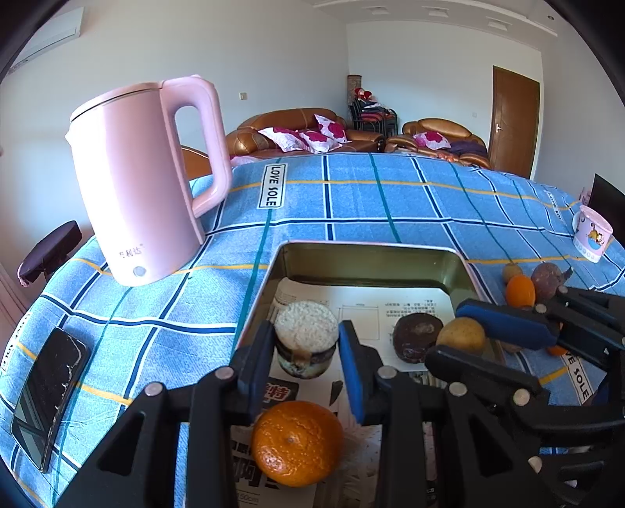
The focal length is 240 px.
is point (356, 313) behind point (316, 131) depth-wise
no

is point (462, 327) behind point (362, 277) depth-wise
no

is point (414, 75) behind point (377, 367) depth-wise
yes

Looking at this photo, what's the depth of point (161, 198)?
around 21.0 cm

